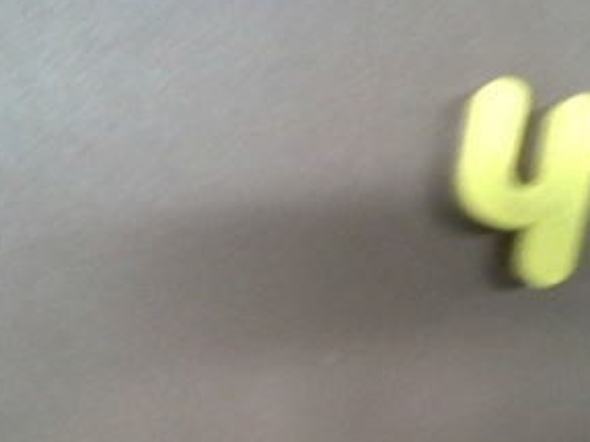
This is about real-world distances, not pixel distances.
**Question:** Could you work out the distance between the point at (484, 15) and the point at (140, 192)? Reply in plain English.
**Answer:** Measured in 3D, the distance from the point at (484, 15) to the point at (140, 192) is 7.0 centimetres.

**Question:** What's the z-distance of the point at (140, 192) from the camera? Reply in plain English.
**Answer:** The camera sees the point at (140, 192) at a depth of 15.0 centimetres.

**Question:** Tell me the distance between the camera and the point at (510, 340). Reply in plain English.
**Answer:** The depth of the point at (510, 340) is 15.1 centimetres.

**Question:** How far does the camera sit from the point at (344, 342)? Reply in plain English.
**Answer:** The point at (344, 342) lies at roughly 15.2 centimetres from the camera.

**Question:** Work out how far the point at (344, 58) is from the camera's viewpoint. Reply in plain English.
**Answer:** The scene depth at the point at (344, 58) is 14.8 centimetres.

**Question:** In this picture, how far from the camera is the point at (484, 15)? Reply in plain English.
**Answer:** The distance from the camera to the point at (484, 15) is 14.8 centimetres.

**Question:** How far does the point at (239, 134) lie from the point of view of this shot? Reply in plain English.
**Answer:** The camera is separated from the point at (239, 134) by 14.9 centimetres.

